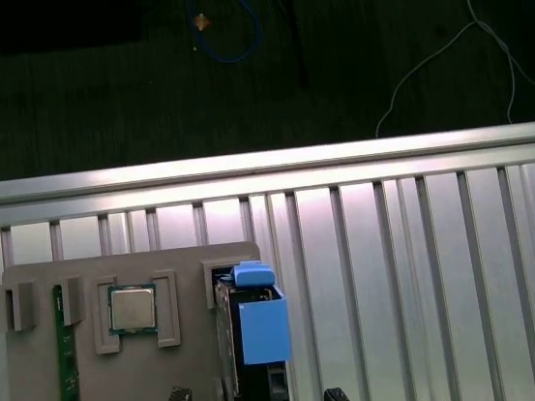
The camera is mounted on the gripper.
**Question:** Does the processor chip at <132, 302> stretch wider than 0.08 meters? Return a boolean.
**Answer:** False

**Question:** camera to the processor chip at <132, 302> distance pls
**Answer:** Somewhere near 29.2 centimeters.

